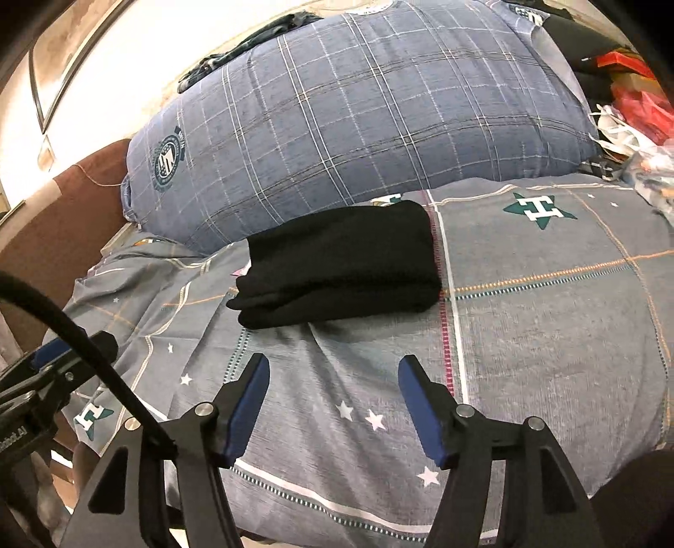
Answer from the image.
I'd like the distance from the camera to the spot at 258,463. A rough figure will do. Write numbers in words.
Answer: eighteen centimetres
Give the 3D distance separating the spot at 279,253 and the spot at 316,97. A rough figure will do. Write numbers in words.
Answer: thirty-six centimetres
Looking at this photo, is the spot at 316,97 or the spot at 373,320 farther from where the picture was taken?
Answer: the spot at 316,97
